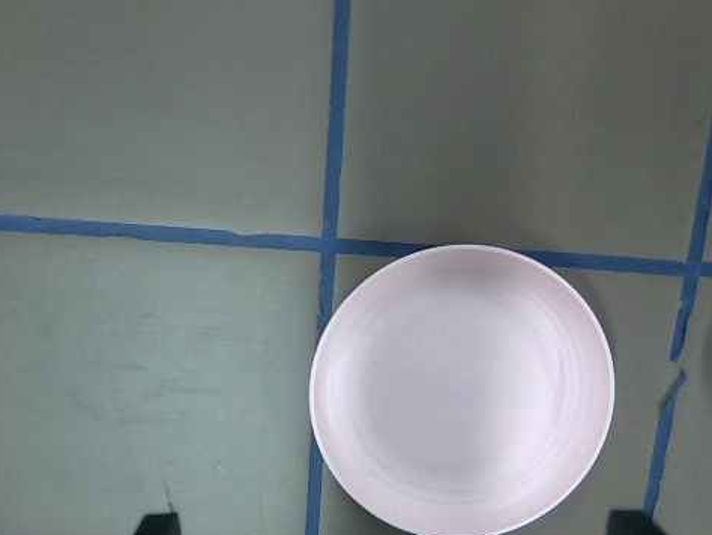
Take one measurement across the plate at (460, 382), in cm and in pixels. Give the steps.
Real size ≈ 19.2 cm
Opposite edges: (310, 392), (613, 392)
Apparent size = 613 - 310 = 303 px
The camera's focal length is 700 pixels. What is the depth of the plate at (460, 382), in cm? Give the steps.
Distance = focal length × real size / apparent size = 700 × 19.2 / 303 = 44.4 cm
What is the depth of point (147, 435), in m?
0.475
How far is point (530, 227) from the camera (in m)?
0.442
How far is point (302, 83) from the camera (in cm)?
41.9
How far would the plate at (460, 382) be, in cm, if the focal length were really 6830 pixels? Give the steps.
Distance = focal length × real size / apparent size = 6830 × 19.2 / 303 = 432.8 cm
